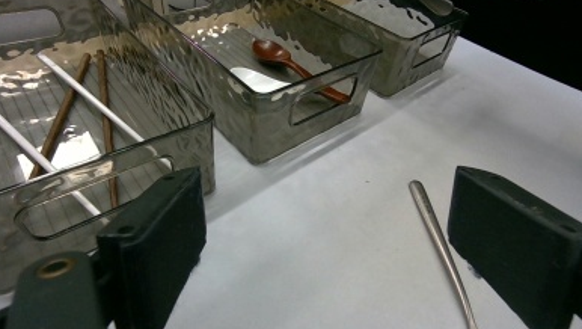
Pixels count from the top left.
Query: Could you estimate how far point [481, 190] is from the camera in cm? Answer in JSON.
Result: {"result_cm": 8.1}
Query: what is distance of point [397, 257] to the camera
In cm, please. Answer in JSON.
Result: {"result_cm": 24.5}
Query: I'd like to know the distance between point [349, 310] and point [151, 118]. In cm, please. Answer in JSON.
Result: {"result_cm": 24.6}
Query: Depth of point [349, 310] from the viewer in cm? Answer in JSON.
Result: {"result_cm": 21.4}
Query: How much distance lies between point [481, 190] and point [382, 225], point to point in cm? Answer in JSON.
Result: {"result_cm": 19.0}
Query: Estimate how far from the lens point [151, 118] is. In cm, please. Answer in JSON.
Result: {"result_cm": 32.0}
